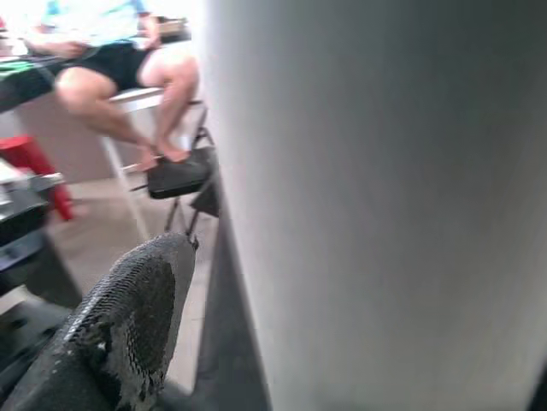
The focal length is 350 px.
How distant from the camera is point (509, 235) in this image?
0.049 m

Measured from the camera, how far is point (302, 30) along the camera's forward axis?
3.7 cm

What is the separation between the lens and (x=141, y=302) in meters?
0.067

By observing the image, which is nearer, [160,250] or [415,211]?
[415,211]

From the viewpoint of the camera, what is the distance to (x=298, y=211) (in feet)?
0.153

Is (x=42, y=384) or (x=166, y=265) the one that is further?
(x=166, y=265)

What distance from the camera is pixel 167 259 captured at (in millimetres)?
73

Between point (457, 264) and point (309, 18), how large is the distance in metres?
0.039

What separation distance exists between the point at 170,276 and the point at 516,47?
2.68 inches

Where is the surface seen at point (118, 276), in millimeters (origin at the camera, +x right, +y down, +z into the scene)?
(-29, 14, 67)

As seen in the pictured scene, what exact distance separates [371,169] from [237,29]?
2.3cm

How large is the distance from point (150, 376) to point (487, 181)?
0.226 ft

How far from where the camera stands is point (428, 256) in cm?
4.9

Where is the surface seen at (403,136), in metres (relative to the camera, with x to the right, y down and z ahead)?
(0.016, -0.008, 0.042)

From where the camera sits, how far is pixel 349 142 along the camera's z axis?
4.2 centimetres

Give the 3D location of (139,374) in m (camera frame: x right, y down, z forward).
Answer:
(-0.025, 0.033, 0.067)

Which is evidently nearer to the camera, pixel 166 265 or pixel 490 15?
pixel 490 15

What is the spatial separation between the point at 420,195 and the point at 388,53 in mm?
18

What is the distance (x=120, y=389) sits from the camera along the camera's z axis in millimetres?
63

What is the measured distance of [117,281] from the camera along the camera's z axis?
66 millimetres

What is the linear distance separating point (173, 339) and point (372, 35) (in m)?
0.072
